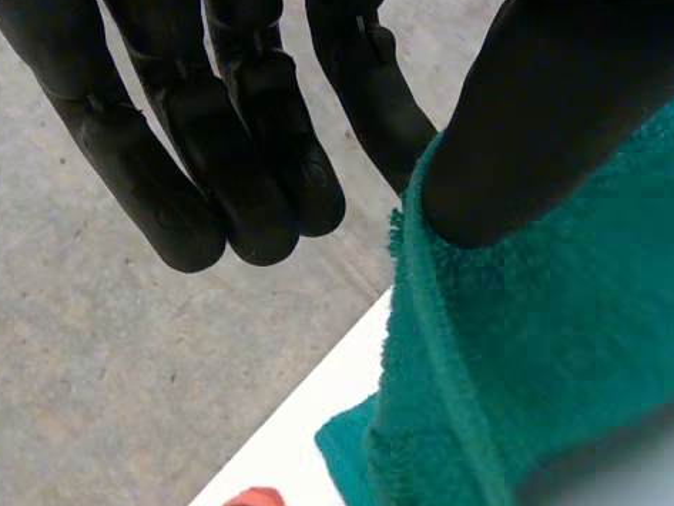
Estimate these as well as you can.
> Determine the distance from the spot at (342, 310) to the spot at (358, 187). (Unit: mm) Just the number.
135
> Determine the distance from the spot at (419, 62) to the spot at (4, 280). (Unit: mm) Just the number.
486
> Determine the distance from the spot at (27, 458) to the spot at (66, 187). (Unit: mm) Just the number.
252
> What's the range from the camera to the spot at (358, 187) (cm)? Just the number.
61.6
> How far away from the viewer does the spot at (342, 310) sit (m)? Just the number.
0.606
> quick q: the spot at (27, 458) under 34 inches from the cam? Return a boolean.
true
